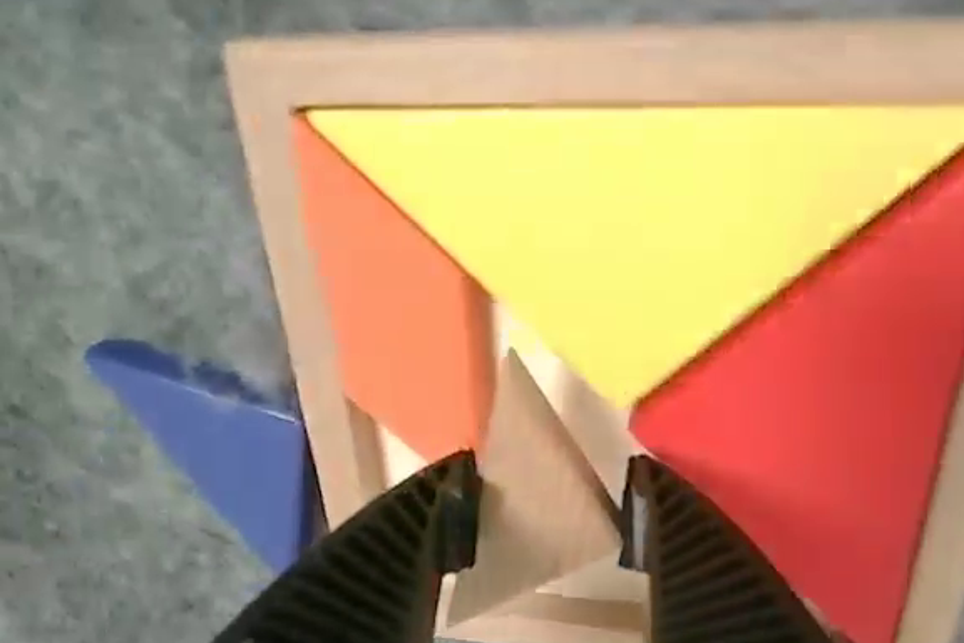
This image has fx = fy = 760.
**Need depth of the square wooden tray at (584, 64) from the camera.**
11.0 cm

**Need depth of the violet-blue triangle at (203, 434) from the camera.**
16.2 cm

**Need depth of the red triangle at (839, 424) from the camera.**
12.9 cm

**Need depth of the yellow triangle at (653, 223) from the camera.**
11.8 cm

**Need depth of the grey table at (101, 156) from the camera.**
13.9 cm

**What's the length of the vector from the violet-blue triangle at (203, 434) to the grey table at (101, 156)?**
5.9 cm

